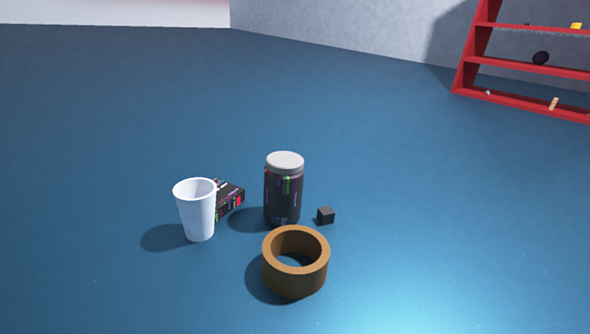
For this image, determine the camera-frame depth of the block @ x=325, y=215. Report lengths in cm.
~54.1 centimetres

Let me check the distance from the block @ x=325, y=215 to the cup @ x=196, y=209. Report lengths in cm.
~22.9 centimetres

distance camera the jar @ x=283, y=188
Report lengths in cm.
~49.4 centimetres

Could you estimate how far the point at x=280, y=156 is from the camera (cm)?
~51.2 centimetres

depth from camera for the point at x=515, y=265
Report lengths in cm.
~49.4 centimetres

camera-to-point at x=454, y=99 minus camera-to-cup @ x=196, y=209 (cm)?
~104.9 centimetres

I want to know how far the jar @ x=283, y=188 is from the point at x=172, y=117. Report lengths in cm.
~67.3 centimetres

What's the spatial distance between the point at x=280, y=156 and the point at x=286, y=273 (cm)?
~20.2 centimetres

